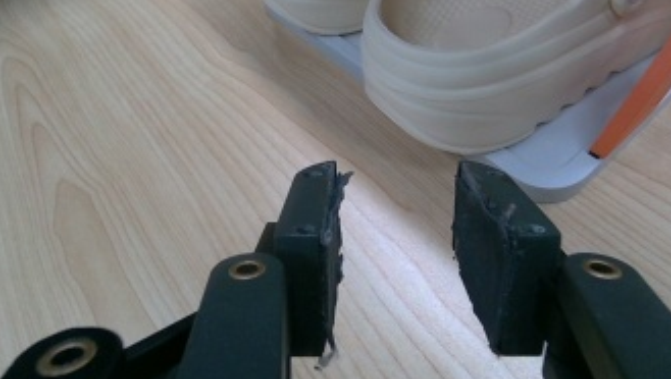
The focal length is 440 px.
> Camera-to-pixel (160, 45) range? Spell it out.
thirty centimetres
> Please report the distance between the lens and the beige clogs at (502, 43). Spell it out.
fifteen centimetres
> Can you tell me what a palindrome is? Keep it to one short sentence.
A palindrome is a word or phrase that reads the same forwards and backwards.
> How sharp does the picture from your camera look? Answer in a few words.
Slightly soft and grainy.
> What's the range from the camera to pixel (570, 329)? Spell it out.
seven centimetres
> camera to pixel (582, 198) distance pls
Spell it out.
eighteen centimetres
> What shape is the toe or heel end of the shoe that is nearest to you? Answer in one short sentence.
It is rounded.
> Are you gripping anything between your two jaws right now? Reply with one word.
No
